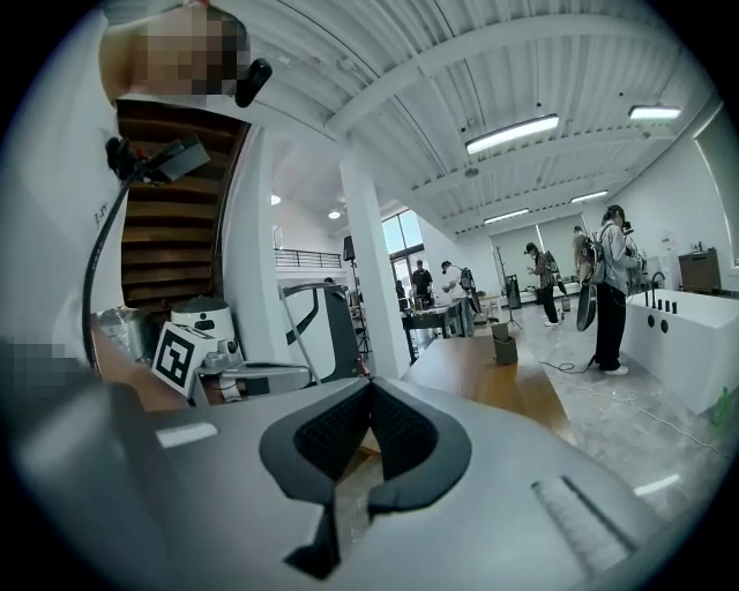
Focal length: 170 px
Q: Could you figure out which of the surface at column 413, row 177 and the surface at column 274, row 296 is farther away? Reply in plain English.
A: That's the surface at column 413, row 177.
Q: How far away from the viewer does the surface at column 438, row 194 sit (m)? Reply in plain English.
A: Estimated at 3.04 m.
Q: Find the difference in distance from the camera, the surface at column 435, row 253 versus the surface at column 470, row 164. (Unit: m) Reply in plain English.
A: Around 3.78 m, I think.
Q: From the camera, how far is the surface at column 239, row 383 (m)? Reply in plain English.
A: Close to 0.15 m.
